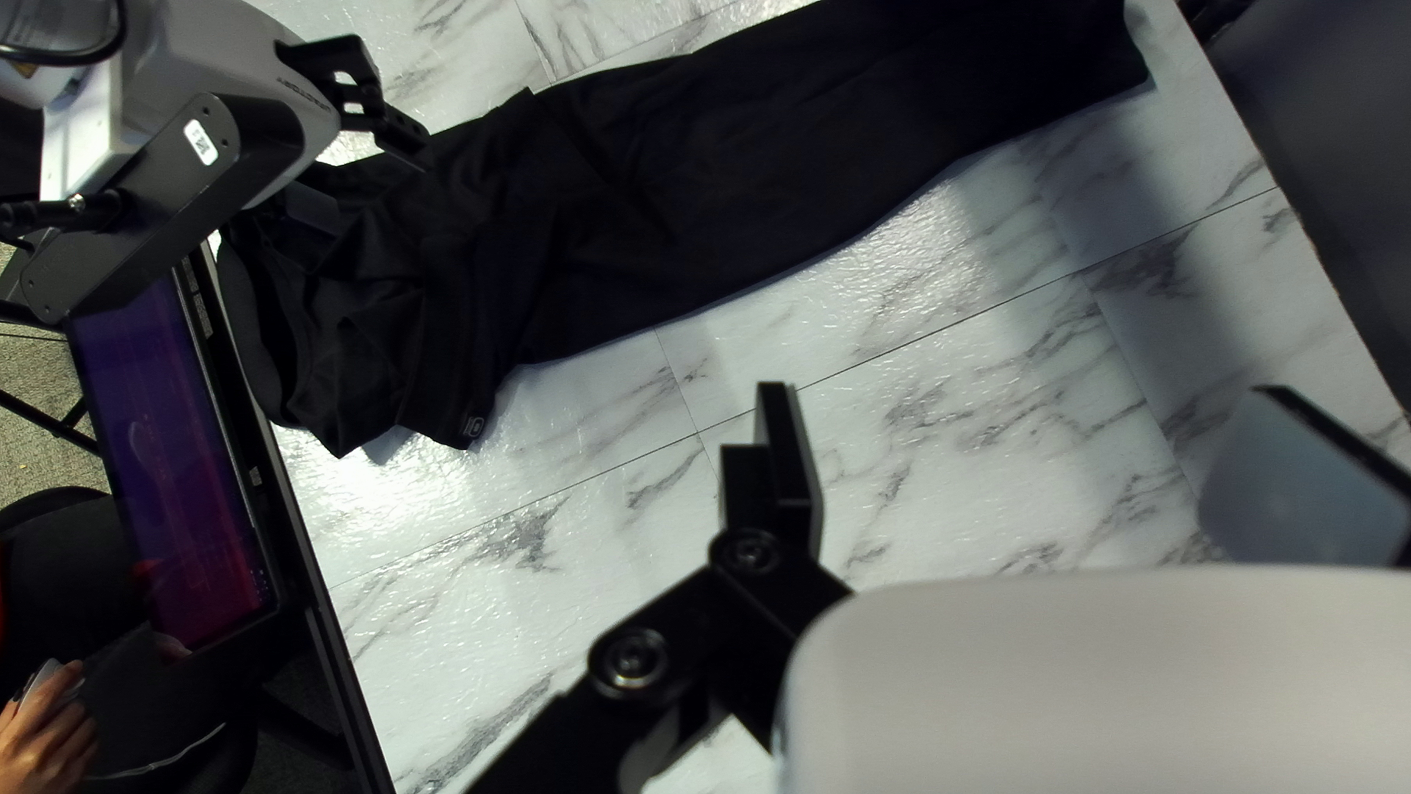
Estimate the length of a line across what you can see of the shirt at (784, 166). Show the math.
Actual size ≈ 69.4 cm
Edges: (253, 355), (1133, 43)
Size in the image = √((1133 − 253)² + (355 − 43)²) = 934 px
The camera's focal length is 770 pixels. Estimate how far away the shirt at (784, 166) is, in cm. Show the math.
Depth = focal length × actual size ÷ size in the image = 770 × 69.4 ÷ 934 = 57.2 cm
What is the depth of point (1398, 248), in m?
0.522
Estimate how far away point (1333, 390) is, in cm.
54.6
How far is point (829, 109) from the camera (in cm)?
59.2
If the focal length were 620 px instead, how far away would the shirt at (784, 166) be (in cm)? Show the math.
Depth = focal length × actual size ÷ size in the image = 620 × 69.4 ÷ 934 = 46.1 cm
